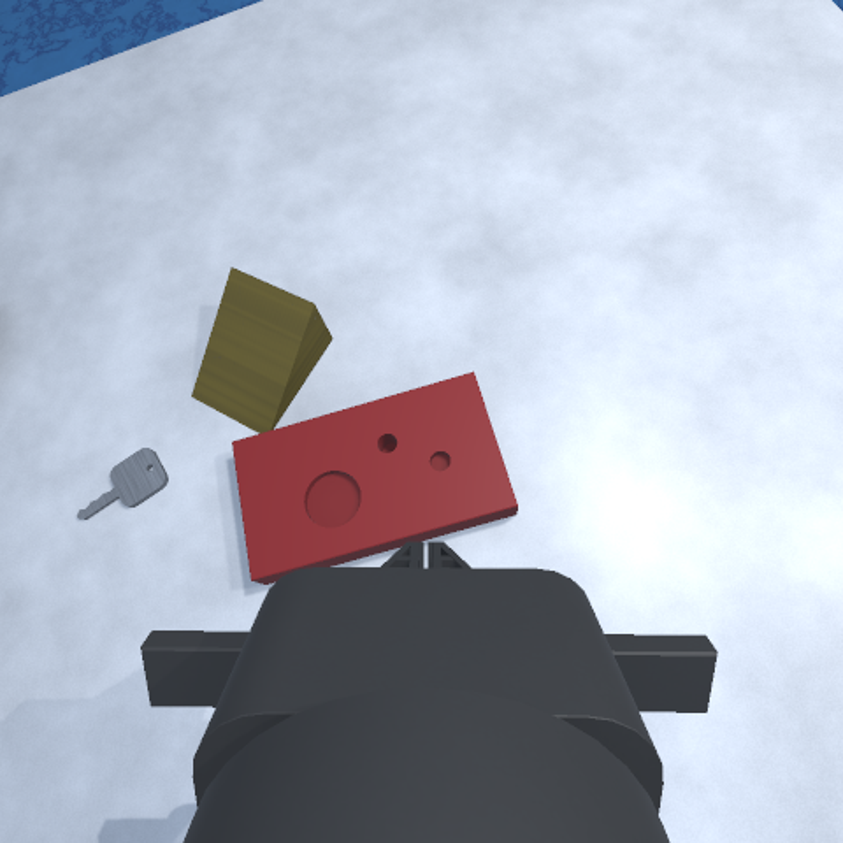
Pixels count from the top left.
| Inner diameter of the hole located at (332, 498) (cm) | 2.8 centimeters |
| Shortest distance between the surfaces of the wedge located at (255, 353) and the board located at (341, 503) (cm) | 0.5 centimeters |
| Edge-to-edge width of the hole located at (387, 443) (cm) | 1.0 centimeters |
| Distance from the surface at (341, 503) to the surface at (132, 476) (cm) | 12.2 centimeters |
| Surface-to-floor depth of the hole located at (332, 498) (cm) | 0.5 centimeters |
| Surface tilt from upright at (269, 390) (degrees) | 61 degrees |
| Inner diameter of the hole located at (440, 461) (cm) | 1.0 centimeters |
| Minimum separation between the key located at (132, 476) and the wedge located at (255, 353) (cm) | 3.6 centimeters |
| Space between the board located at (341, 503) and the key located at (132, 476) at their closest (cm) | 4.5 centimeters |
